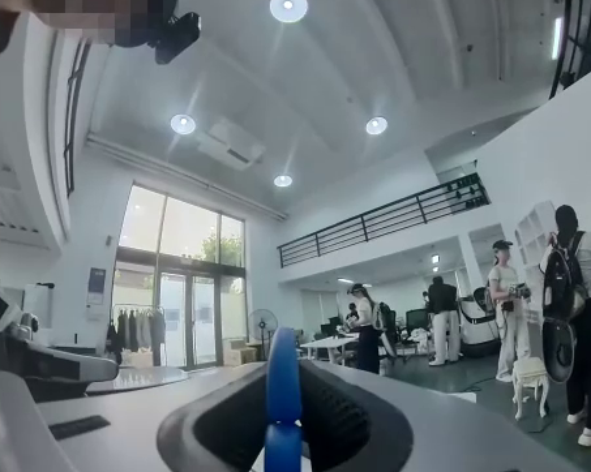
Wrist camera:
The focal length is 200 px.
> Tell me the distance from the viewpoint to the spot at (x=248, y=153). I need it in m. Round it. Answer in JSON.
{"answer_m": 4.95}
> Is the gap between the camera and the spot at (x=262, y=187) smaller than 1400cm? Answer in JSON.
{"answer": true}
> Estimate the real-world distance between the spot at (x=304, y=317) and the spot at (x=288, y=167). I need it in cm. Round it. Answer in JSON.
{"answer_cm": 531}
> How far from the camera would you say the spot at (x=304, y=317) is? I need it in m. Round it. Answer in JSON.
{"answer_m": 7.03}
